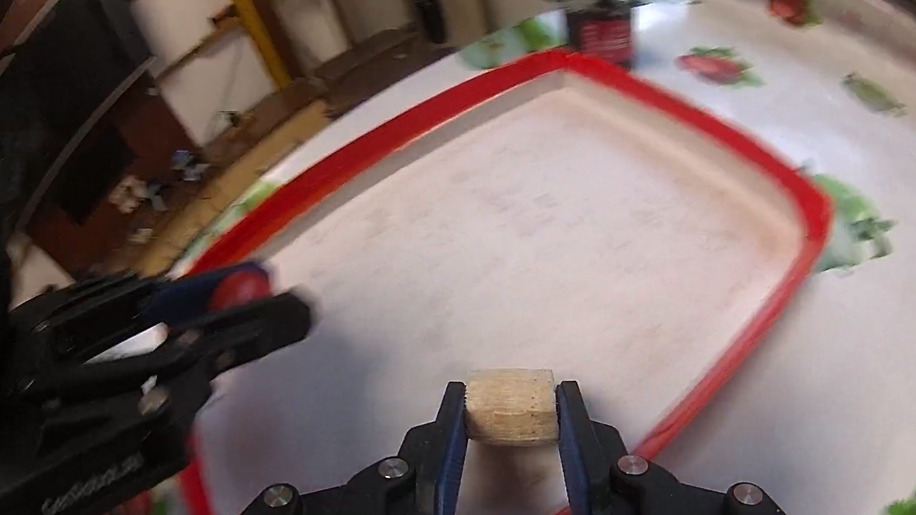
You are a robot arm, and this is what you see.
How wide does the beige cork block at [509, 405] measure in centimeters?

That'd be about 2.5cm.

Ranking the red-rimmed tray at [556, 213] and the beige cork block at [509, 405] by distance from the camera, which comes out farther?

Looks like the red-rimmed tray.

